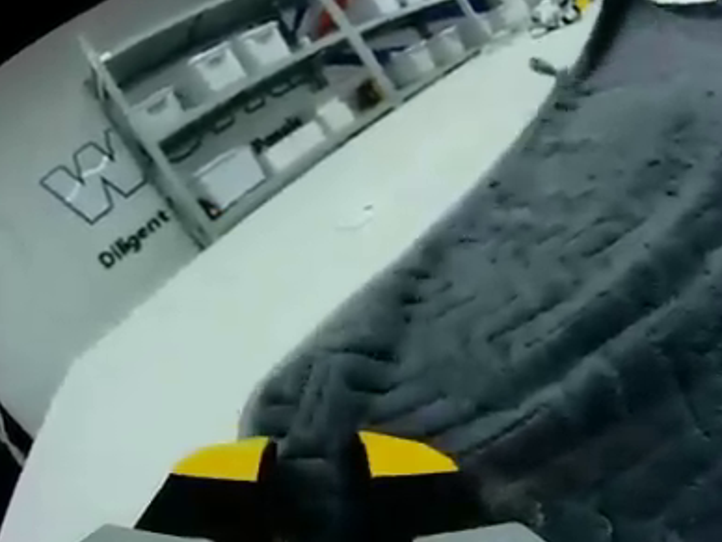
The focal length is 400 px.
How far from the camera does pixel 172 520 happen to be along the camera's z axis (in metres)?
0.07

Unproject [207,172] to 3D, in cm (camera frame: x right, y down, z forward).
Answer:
(-85.2, -55.8, 205.5)

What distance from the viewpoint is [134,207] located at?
2160 mm

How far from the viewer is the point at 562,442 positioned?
9.2cm

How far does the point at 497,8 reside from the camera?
359.7 cm

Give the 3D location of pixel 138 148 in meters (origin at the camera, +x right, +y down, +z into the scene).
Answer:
(-1.398, -0.792, 2.148)

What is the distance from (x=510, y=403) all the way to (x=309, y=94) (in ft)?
9.95

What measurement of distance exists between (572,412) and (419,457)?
0.146 ft

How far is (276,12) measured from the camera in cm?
257.9

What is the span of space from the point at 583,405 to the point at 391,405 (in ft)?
0.21

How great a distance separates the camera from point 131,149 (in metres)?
2.12

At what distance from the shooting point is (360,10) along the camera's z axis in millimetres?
2588

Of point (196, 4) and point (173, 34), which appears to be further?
point (196, 4)

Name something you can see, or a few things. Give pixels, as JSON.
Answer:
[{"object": "white table", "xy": [261, 284]}]

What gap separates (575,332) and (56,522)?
1.094 feet

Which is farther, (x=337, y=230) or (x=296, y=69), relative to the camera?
(x=296, y=69)

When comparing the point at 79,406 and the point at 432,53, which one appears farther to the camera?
the point at 432,53

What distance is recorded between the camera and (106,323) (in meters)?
2.05
